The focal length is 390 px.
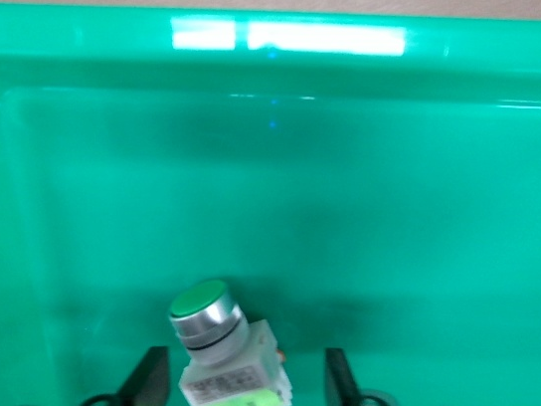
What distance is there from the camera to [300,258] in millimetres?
163

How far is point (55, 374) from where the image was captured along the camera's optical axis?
181mm

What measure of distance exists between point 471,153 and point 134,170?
0.130 m

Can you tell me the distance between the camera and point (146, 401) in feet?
0.384

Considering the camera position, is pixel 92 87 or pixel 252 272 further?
pixel 252 272

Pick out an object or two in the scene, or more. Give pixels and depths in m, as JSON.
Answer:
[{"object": "green-capped button", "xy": [217, 348], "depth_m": 0.147}]

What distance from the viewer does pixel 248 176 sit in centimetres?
15.2

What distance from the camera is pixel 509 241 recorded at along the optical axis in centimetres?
15.8

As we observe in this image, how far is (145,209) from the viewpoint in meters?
0.157

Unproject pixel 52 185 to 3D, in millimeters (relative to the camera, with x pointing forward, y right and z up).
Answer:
(154, -88, 7)

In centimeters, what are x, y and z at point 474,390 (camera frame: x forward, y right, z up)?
(18.3, 10.0, -9.2)

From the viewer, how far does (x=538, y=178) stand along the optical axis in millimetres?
149

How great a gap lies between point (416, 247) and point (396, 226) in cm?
1.3

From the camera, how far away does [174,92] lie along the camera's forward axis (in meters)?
0.142

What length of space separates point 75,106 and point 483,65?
0.141 metres

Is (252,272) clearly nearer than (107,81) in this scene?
No

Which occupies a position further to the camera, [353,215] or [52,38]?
[353,215]

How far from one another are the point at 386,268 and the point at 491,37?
3.63 inches
